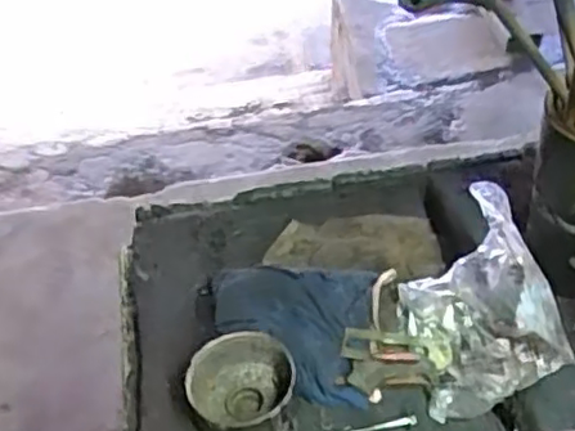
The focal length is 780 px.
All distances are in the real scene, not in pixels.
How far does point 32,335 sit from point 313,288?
123.6 centimetres

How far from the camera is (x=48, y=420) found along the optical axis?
154.4 centimetres

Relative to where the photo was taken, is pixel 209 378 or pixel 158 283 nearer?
pixel 209 378

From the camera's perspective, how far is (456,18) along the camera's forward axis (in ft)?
9.03

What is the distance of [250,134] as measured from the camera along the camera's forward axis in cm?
252.7

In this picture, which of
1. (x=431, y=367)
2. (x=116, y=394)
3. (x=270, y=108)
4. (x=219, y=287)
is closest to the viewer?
(x=431, y=367)

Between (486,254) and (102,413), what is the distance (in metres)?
1.10

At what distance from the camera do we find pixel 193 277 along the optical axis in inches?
27.70

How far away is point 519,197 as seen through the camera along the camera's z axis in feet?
2.42

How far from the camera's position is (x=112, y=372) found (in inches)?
63.57

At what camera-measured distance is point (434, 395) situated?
0.59 metres

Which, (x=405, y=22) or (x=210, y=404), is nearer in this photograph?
(x=210, y=404)

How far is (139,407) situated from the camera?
610 millimetres

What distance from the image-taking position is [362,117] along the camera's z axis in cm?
253.1

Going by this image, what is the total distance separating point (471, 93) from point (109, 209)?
131.6 centimetres

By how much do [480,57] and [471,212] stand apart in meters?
2.12

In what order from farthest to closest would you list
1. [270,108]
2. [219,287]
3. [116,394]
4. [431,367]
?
[270,108]
[116,394]
[219,287]
[431,367]

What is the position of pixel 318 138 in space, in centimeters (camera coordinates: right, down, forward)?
(10.0, -24.9, 252.0)

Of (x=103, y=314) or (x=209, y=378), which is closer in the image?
(x=209, y=378)

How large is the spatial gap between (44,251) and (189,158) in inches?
28.06

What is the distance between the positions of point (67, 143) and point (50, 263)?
782mm

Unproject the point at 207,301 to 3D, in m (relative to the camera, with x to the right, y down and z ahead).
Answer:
(-0.070, 0.075, 0.682)

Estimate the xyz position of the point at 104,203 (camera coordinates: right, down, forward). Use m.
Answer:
(-0.456, -0.029, 1.945)
